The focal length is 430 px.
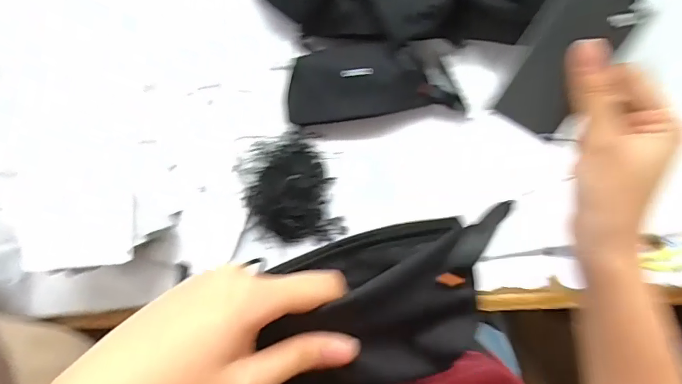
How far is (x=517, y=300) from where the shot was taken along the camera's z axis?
51.8cm

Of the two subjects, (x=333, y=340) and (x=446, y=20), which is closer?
(x=333, y=340)

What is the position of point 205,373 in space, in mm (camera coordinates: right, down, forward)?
(-59, 78, 190)

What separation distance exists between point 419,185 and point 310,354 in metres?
0.345

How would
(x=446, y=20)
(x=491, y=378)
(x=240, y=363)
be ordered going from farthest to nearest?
(x=446, y=20) > (x=491, y=378) > (x=240, y=363)

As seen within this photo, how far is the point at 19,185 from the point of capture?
20.65 inches

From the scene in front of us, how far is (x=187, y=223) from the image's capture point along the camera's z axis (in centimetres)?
54.8

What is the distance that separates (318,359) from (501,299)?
36.8 cm

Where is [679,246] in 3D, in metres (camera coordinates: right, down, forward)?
(0.412, 0.067, 0.521)

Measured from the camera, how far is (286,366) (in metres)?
0.214

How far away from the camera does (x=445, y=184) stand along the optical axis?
52.8cm

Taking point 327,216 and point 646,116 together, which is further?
point 327,216

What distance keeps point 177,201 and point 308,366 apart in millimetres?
386

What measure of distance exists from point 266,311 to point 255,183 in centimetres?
34.9

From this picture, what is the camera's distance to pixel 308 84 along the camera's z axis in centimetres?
53.3

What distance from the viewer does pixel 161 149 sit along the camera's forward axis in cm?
55.9

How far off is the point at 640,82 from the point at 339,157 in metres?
0.355

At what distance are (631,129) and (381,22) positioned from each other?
34.1cm

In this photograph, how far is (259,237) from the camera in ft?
1.764

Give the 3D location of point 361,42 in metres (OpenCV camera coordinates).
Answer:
(0.025, -0.187, 0.540)

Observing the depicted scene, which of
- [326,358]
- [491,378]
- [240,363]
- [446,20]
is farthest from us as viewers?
[446,20]

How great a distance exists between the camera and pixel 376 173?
21.51 inches

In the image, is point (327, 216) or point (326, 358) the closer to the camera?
point (326, 358)
